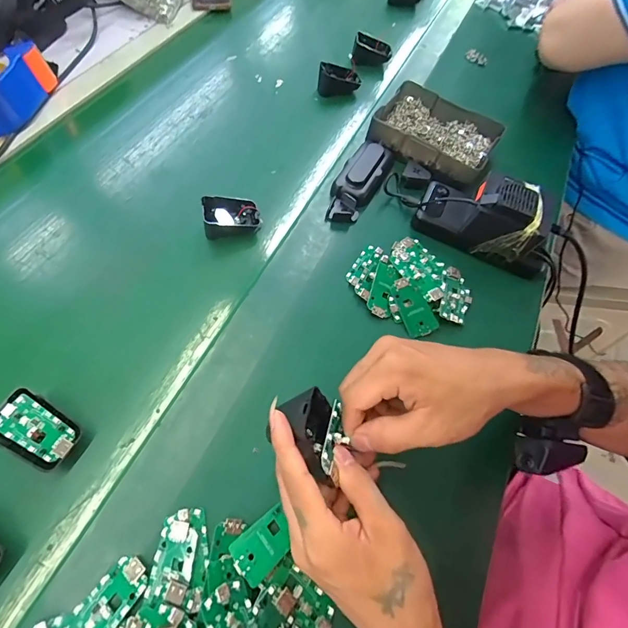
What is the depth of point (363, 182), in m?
0.473
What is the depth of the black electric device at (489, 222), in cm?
43.0
